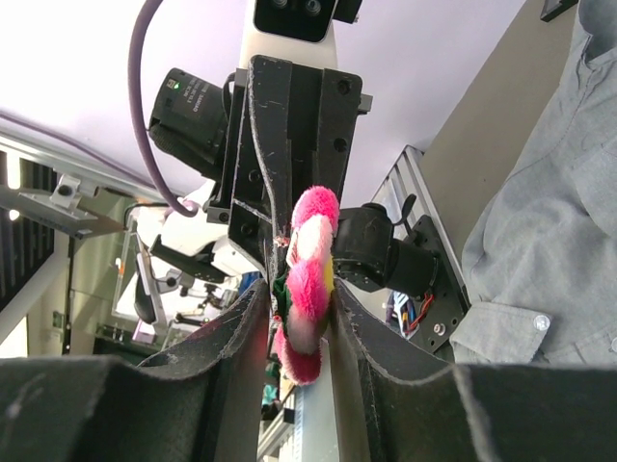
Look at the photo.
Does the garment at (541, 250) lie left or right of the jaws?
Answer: Should be right.
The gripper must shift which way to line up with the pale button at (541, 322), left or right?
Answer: Right, no doubt.
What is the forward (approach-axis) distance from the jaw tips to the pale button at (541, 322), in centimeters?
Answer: The pale button at (541, 322): 5.2cm.
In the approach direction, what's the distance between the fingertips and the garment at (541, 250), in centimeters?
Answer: Estimated 10.6cm.
